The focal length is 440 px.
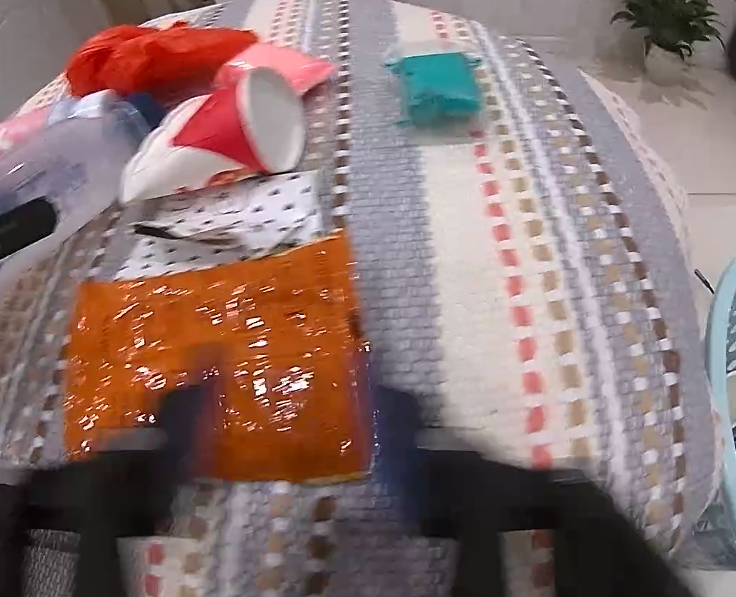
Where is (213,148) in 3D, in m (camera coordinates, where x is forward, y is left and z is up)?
(0.165, 0.062, 0.061)

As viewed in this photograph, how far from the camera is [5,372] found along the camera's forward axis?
161 millimetres

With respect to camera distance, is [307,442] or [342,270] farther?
[342,270]

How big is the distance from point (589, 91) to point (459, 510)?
0.255m

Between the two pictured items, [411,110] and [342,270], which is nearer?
[342,270]

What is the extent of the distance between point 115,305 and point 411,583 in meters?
0.142

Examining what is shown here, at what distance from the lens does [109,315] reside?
0.144m

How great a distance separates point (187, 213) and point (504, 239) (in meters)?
0.148

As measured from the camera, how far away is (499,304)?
159 mm

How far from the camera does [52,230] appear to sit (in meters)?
0.155

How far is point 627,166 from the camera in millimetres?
188

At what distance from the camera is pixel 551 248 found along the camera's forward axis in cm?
16.7

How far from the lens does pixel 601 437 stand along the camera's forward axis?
12.7 cm

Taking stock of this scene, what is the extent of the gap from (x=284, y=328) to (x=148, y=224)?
11.3 centimetres

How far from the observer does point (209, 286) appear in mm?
146

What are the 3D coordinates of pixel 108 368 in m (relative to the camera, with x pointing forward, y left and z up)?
(0.136, 0.091, -0.027)

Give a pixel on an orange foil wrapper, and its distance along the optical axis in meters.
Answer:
(219, 351), 0.136 meters

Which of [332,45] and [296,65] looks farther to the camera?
[332,45]

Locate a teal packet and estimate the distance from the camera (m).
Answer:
(434, 87), 0.192 m
